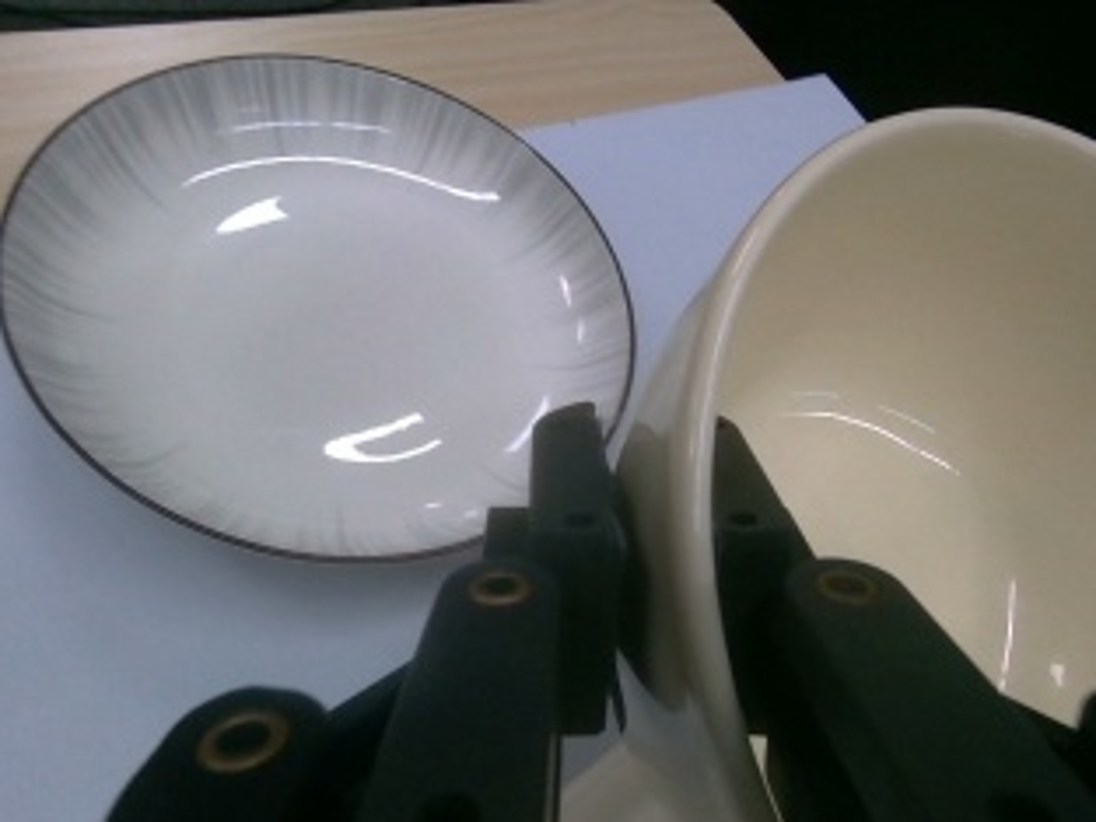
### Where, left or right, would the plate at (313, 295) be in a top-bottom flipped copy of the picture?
left

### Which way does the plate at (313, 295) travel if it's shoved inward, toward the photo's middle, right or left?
right

